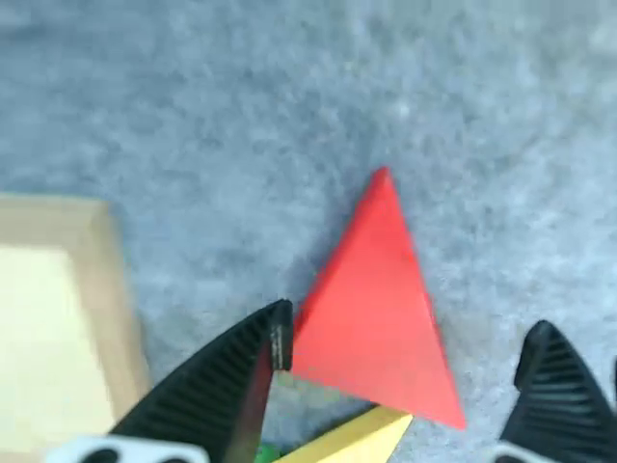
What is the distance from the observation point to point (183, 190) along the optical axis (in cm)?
11.0

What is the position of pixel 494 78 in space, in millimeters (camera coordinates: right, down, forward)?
(38, -33, 94)

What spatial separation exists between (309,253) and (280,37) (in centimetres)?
5.4

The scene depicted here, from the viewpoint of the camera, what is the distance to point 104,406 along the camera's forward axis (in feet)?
0.49

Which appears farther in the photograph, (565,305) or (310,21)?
(565,305)

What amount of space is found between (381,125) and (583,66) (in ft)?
0.14

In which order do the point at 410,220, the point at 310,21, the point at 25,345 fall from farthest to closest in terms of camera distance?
1. the point at 25,345
2. the point at 410,220
3. the point at 310,21

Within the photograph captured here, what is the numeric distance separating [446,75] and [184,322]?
100 mm

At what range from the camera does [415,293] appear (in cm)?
11.4

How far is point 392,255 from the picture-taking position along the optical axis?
0.357ft

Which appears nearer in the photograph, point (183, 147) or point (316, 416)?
point (183, 147)

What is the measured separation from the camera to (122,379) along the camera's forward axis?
13.4 cm

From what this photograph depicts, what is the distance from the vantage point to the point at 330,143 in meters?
0.10

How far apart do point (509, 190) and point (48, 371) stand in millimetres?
150

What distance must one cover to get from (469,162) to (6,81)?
0.11m

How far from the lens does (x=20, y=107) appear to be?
0.327ft

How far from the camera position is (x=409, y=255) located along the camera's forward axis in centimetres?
10.9

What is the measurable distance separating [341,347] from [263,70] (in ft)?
0.25

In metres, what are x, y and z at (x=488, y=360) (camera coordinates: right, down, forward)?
(0.053, 0.040, 0.137)

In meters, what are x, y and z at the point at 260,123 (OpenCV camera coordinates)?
(-0.013, -0.025, 0.100)

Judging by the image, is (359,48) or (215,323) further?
(215,323)

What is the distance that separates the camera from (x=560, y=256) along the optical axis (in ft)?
0.38

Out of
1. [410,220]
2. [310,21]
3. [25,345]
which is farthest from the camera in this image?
[25,345]
